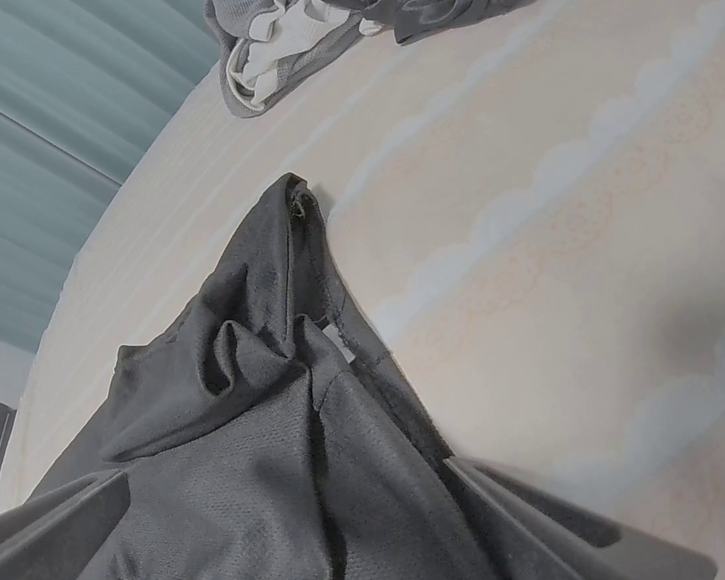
Prompt: What depth would a depth sensor at the camera report for pixel (269, 405)?
(1) 0.12 m
(2) 0.06 m
(3) 0.24 m
(4) 0.03 m
Response: 1

Prompt: Depth to pixel (216, 288), please.
(1) 0.25 m
(2) 0.14 m
(3) 0.43 m
(4) 0.08 m
Response: 2

Prompt: Distance of pixel (321, 567) from the lens?
(1) 0.12 m
(2) 0.08 m
Response: 2

Prompt: depth from camera for pixel (534, 47)
(1) 0.24 m
(2) 0.14 m
(3) 0.08 m
(4) 0.04 m
Response: 2

